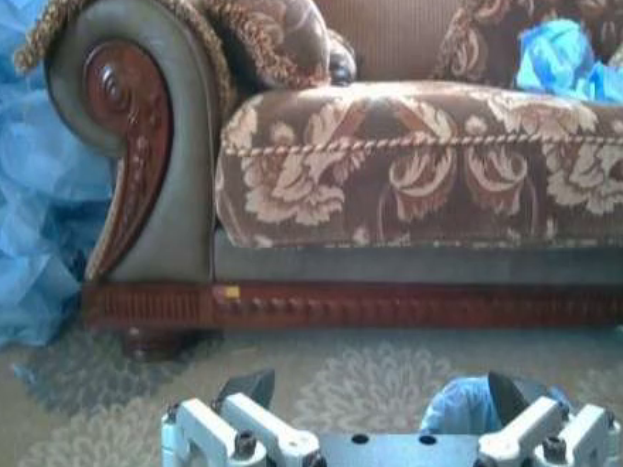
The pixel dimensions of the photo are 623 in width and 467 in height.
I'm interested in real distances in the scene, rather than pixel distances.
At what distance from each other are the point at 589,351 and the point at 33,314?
1.350m

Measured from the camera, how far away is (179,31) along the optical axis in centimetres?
89.3

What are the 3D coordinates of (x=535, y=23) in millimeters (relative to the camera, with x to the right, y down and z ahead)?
(717, -505, 1400)

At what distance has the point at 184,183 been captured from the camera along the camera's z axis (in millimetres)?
957

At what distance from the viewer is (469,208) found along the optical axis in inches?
35.47

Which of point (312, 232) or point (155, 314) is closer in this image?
point (312, 232)

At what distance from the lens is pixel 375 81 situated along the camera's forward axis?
1635 millimetres

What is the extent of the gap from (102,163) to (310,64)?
0.582 metres

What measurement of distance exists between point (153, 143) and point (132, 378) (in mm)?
400

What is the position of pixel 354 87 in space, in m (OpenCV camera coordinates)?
(0.098, -0.243, 1.014)

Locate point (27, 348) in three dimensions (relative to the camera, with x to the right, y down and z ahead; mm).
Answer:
(-644, 198, 1126)

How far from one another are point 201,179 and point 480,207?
22.16 inches

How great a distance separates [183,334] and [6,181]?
0.511 metres

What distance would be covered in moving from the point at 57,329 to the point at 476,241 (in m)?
0.974

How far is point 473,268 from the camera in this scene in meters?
1.032

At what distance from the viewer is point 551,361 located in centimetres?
110.8

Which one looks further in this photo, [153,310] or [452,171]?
[153,310]

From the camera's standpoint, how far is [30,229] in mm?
1139

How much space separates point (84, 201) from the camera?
124.2 centimetres

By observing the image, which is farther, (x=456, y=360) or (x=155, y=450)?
(x=456, y=360)

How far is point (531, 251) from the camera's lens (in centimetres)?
102.2
